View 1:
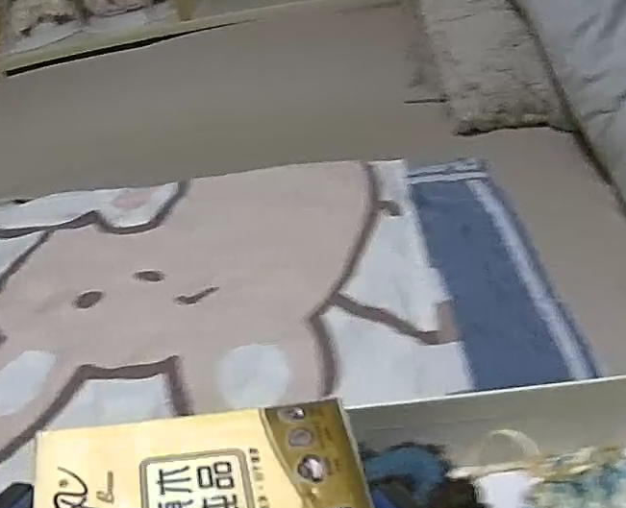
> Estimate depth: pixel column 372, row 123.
roughly 76.0 centimetres
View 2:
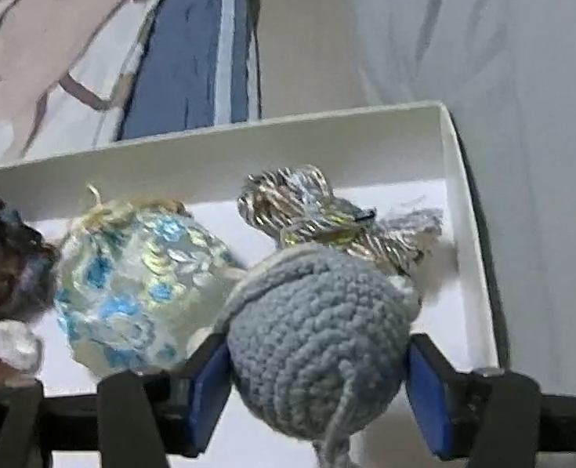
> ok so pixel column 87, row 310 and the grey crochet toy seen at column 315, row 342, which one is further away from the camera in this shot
pixel column 87, row 310
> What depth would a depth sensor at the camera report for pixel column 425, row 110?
roughly 26.3 centimetres
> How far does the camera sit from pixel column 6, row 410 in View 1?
roughly 41.9 centimetres
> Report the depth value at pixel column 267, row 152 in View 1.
roughly 71.6 centimetres
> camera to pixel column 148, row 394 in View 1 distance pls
roughly 42.2 centimetres
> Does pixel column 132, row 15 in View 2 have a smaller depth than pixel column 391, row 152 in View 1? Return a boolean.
true
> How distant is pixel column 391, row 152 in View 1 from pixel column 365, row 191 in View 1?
roughly 14.2 centimetres
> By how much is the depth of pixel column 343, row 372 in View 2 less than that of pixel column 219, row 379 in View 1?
30.8 centimetres
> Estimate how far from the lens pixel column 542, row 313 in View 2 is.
roughly 17.5 centimetres
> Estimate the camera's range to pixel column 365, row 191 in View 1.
roughly 57.0 centimetres
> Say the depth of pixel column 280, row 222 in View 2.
roughly 25.5 centimetres
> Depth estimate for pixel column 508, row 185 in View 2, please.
roughly 21.2 centimetres
